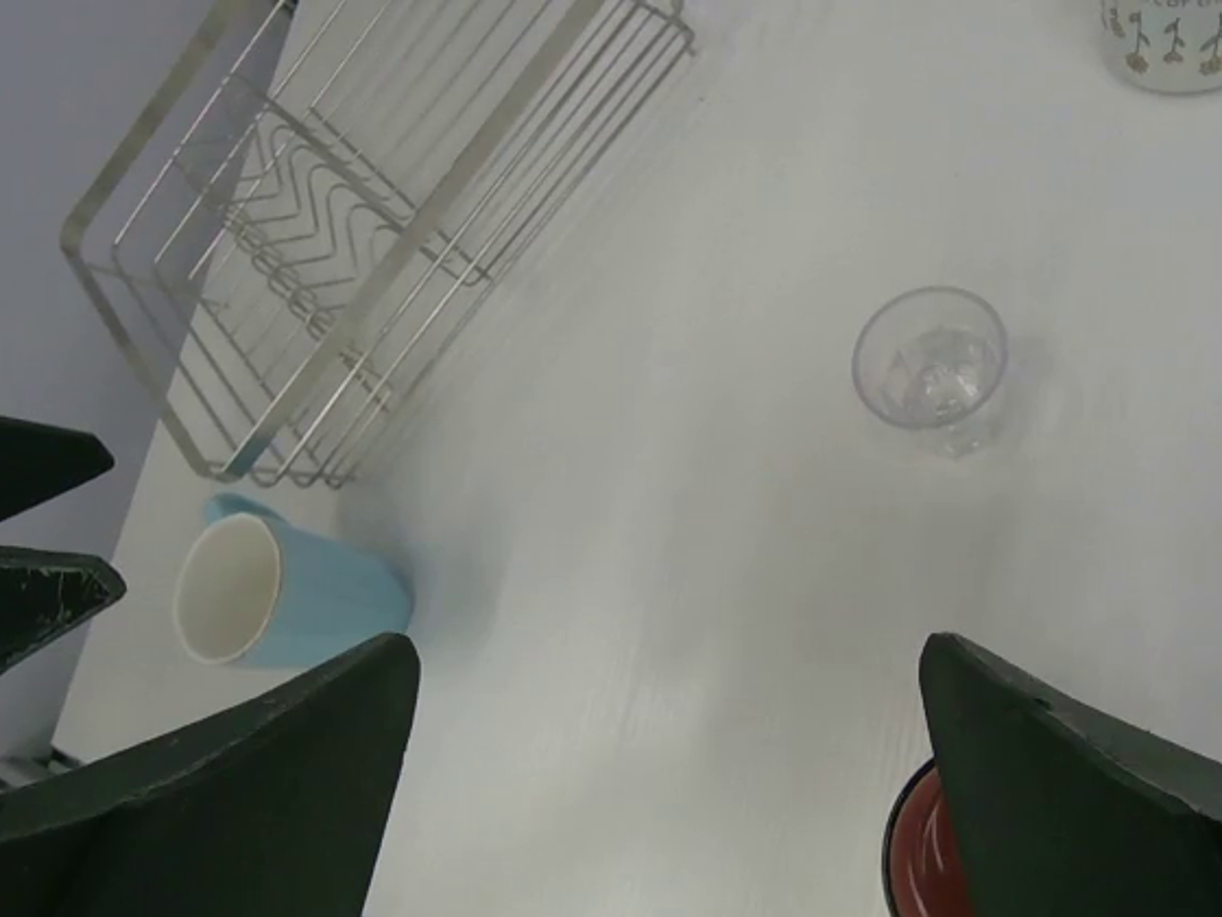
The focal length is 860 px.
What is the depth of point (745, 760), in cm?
42.4
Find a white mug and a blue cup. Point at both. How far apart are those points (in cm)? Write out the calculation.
White mug: pixel (1170, 44), depth ≈ 37.1 cm
Blue cup: pixel (291, 590), depth ≈ 44.5 cm
Difference across the image ≈ 48.5 cm
Depth difference = 44.5 - 37.1 = 7.4 cm
Straight-line distance = sqrt(difference across the image^2 + depth difference^2) = sqrt(48.5^2 + 7.4^2) = 49.1 cm
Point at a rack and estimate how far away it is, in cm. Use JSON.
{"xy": [286, 241], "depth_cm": 67.4}
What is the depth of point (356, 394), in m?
0.598
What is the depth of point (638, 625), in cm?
46.7
